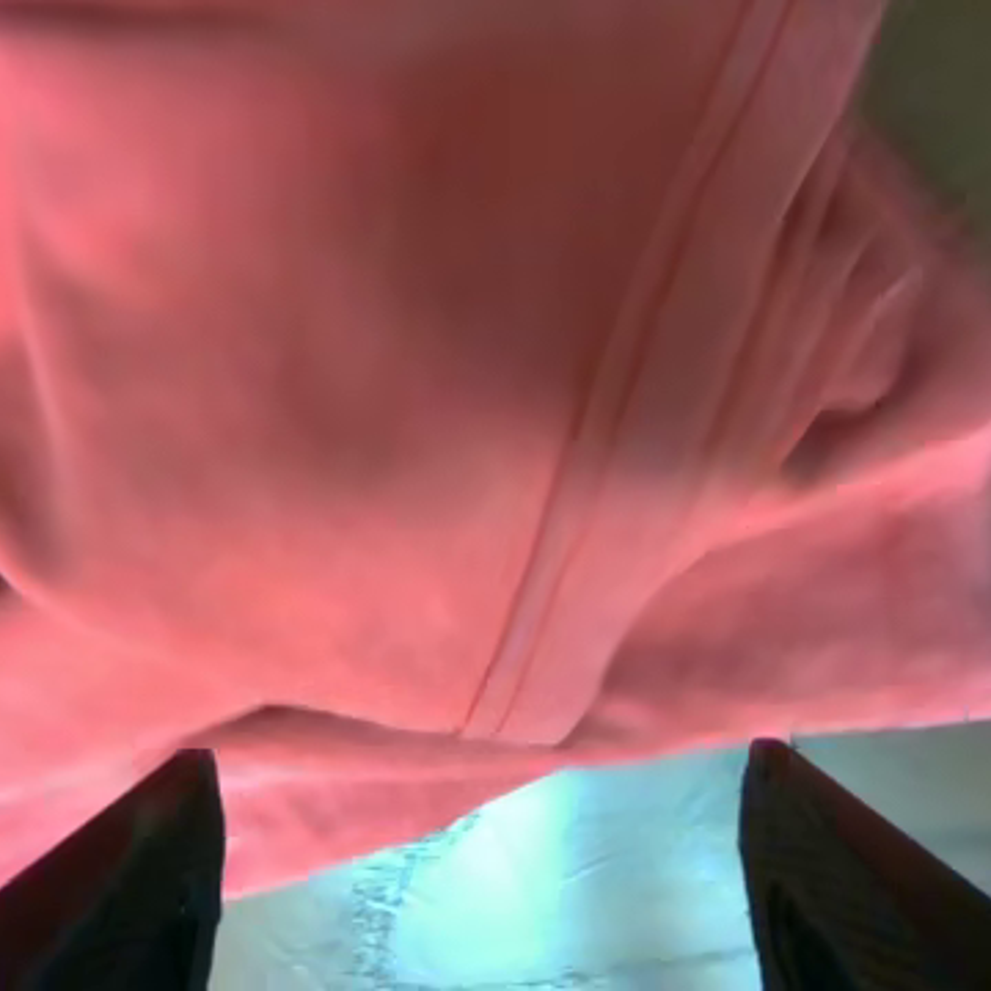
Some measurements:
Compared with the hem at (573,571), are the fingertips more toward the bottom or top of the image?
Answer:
bottom
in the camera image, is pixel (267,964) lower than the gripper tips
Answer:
yes
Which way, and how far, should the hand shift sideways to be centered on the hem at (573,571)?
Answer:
1.7 cm to the right
